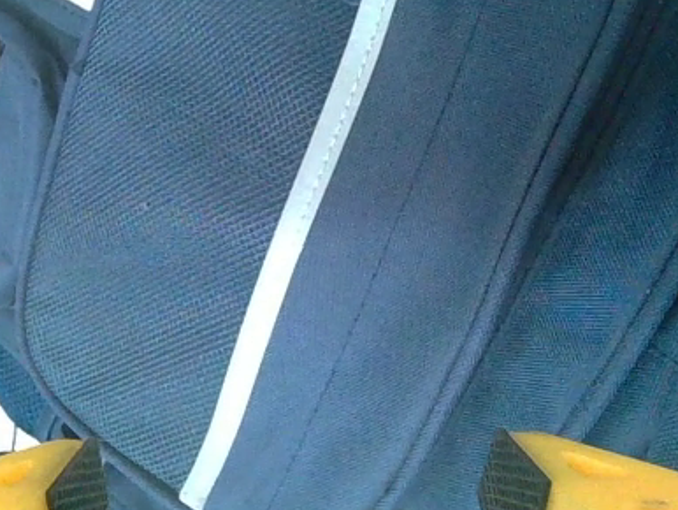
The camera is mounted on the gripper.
closer to camera: the spot at pixel <255, 74> or the spot at pixel <575, 335>?
A) the spot at pixel <255, 74>
B) the spot at pixel <575, 335>
B) the spot at pixel <575, 335>
Estimate how far from the lens the spot at pixel <434, 18> is.
A) 27.2 centimetres
B) 44.4 centimetres
C) 16.6 centimetres
C) 16.6 centimetres
how far apart the spot at pixel <310, 210> and the spot at pixel <151, 472>
A) 5.7 centimetres
B) 10.8 centimetres
B) 10.8 centimetres
What depth does the camera see the spot at pixel <568, 224> at?
A) 16.9 centimetres
B) 29.2 centimetres
A) 16.9 centimetres
Between the spot at pixel <568, 224> and the spot at pixel <499, 382>, how far is it?
A) 4.2 centimetres
B) 2.0 centimetres
A) 4.2 centimetres
does the spot at pixel <310, 210> sit further than 10 centimetres away from the lens
A) No
B) Yes
B) Yes
Please report the distance between the lens and the spot at pixel <499, 382>.
A) 4.1 centimetres
B) 8.5 centimetres
C) 36.0 centimetres
D) 17.5 centimetres
D) 17.5 centimetres
In this picture, how far from the camera is the spot at pixel <151, 472>?
A) 10.8 centimetres
B) 22.8 centimetres
B) 22.8 centimetres
